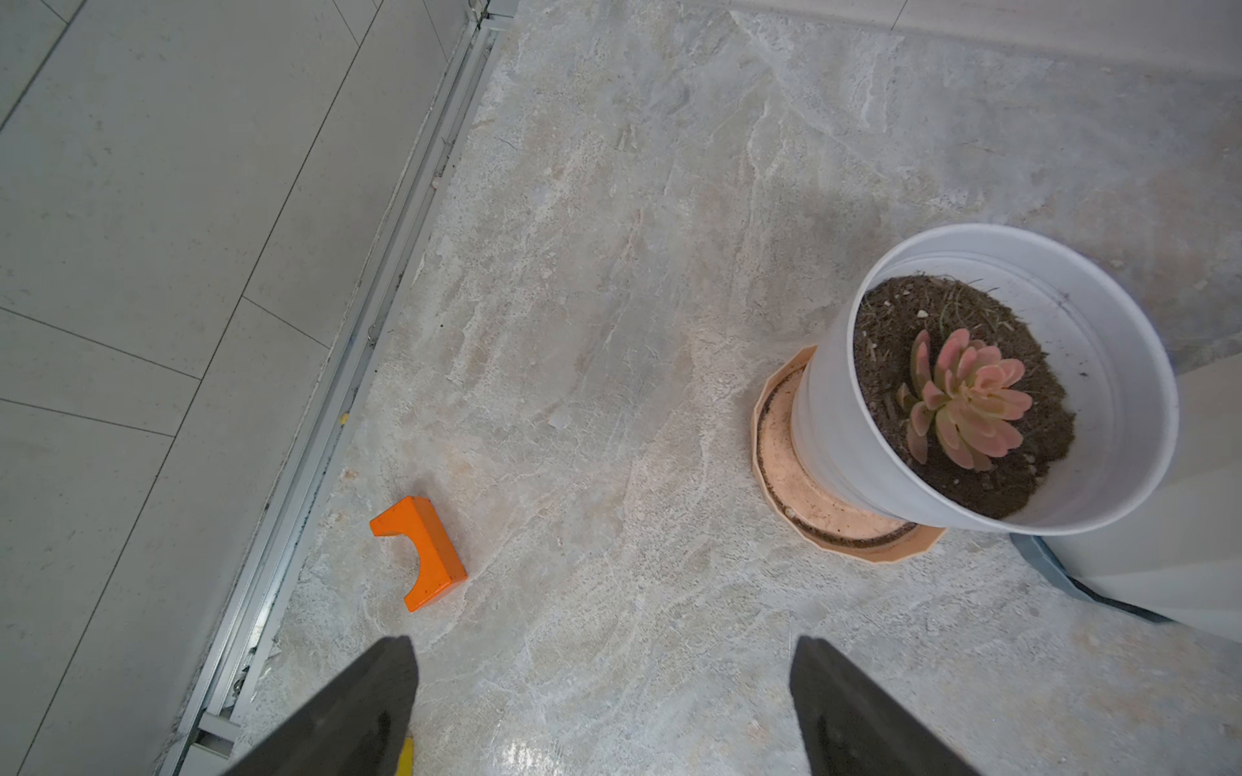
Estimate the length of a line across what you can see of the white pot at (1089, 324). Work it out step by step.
Real size ≈ 13.5 cm
Edges: (970, 527), (1012, 228)
Size in pixels = √((1012 − 970)² + (527 − 228)²) = 302 px
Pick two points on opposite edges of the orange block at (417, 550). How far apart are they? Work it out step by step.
Real size ≈ 5.9 cm
Edges: (395, 504), (439, 595)
Size in pixels = √((439 − 395)² + (595 − 504)²) = 101 px
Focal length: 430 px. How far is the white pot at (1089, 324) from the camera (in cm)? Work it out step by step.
Depth = focal length × real size ÷ size in pixels = 430 × 13.5 ÷ 302 = 19.2 cm
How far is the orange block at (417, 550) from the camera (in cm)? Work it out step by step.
Depth = focal length × real size ÷ size in pixels = 430 × 5.9 ÷ 101 = 25.1 cm
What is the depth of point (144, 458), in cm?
25.7
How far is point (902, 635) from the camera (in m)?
0.268
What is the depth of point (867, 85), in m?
0.369
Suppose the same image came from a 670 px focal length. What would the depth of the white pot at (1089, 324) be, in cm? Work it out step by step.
Depth = focal length × real size ÷ size in pixels = 670 × 13.5 ÷ 302 = 30.0 cm
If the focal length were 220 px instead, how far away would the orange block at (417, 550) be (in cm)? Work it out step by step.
Depth = focal length × real size ÷ size in pixels = 220 × 5.9 ÷ 101 = 12.9 cm
